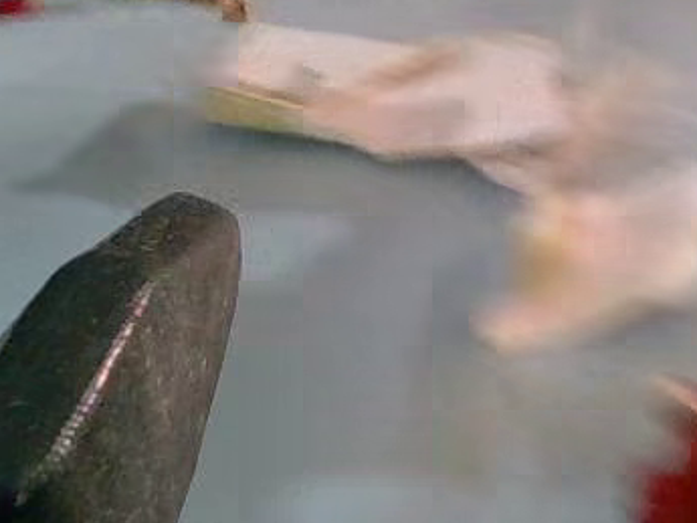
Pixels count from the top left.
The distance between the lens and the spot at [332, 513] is 19.5 centimeters.
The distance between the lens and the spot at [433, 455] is 20.9 centimeters.
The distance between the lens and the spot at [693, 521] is 15.2 centimeters.
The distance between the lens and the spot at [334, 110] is 35.3 centimeters.
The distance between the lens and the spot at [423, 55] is 39.3 centimeters.
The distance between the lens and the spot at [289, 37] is 40.8 centimeters.
